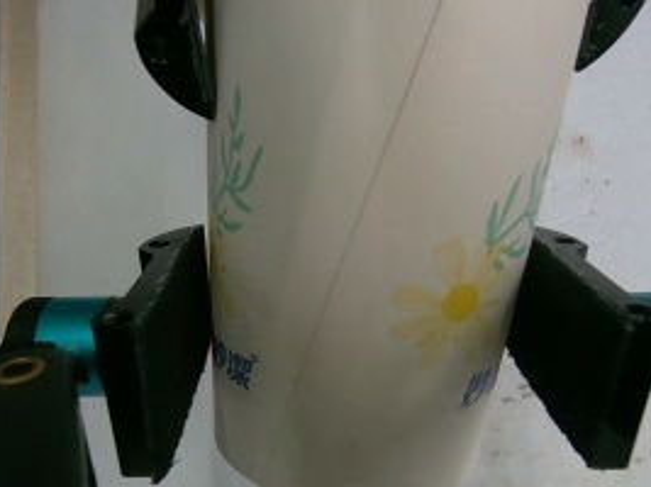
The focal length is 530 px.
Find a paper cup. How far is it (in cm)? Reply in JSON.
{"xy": [391, 98], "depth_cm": 6.1}
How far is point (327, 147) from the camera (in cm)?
6.4
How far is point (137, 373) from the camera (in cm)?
6.3
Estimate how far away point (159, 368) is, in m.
0.069
